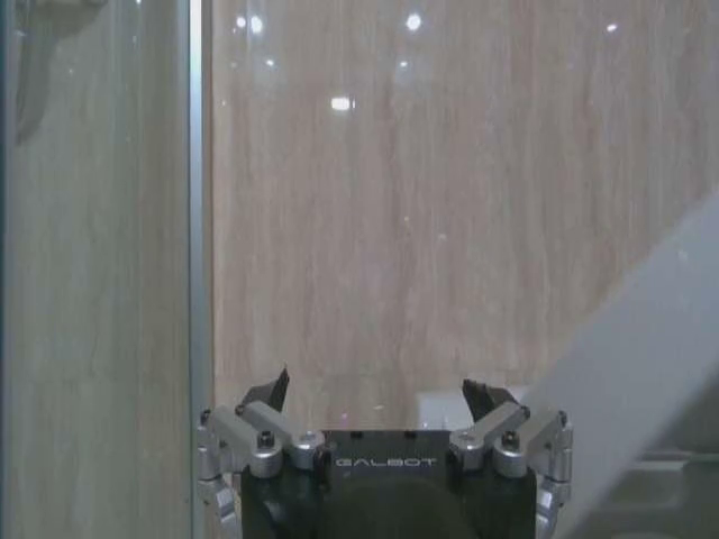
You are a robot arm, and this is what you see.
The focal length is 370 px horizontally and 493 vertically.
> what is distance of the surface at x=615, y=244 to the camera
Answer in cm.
64.5 cm
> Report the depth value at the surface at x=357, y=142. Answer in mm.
656 mm
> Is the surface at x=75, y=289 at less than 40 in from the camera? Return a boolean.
true
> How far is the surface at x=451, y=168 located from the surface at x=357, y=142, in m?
0.172 m
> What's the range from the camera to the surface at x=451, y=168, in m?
0.654 m
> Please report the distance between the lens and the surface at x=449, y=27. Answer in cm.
67.6 cm
